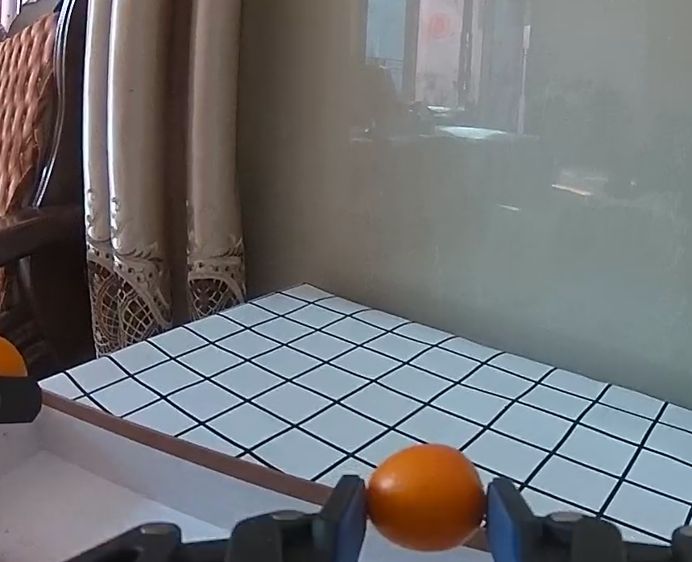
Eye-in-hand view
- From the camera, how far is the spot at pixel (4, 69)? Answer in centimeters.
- 86.6 centimeters
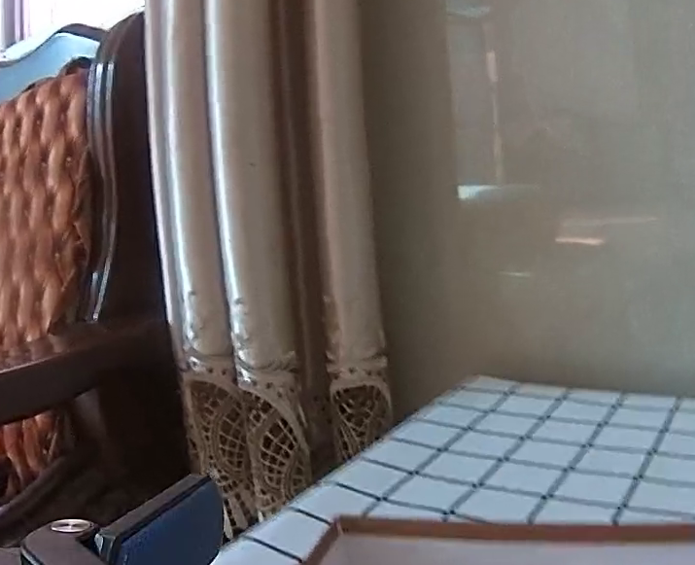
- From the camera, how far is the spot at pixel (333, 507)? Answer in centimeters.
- 43.7 centimeters
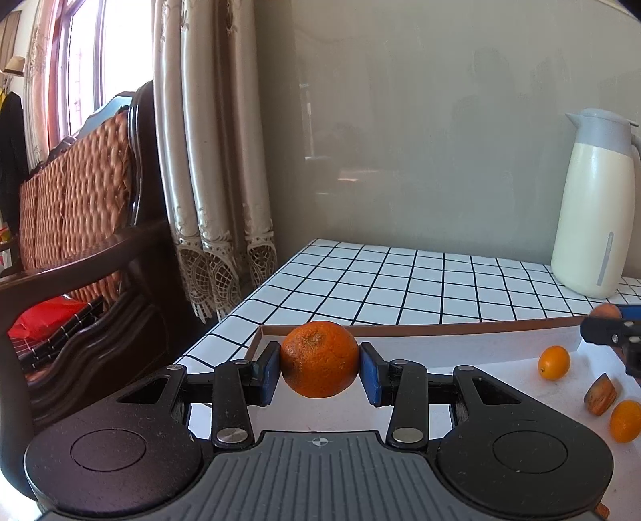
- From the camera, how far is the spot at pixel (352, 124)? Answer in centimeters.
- 48.1 centimeters
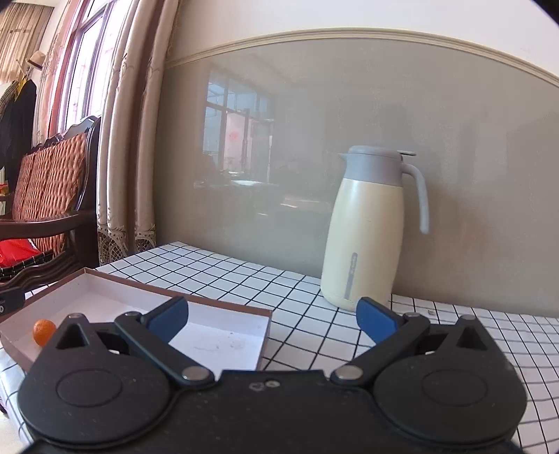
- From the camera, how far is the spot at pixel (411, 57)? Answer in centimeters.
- 39.4 centimeters
